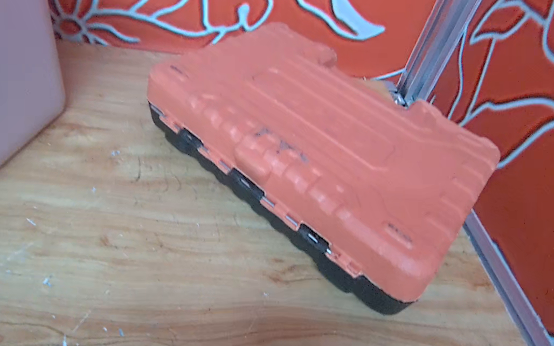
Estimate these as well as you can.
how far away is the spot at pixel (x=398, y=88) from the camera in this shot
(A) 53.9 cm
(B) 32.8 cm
(A) 53.9 cm
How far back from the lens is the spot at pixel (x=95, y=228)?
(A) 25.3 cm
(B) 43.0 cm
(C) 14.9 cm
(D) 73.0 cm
(A) 25.3 cm
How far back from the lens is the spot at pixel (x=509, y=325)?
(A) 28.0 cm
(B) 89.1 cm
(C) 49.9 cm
(A) 28.0 cm
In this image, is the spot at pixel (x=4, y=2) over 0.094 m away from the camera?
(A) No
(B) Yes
(B) Yes
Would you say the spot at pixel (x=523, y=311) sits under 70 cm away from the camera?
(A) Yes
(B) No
(A) Yes
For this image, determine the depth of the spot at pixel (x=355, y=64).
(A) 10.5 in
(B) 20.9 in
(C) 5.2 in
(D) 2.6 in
(B) 20.9 in
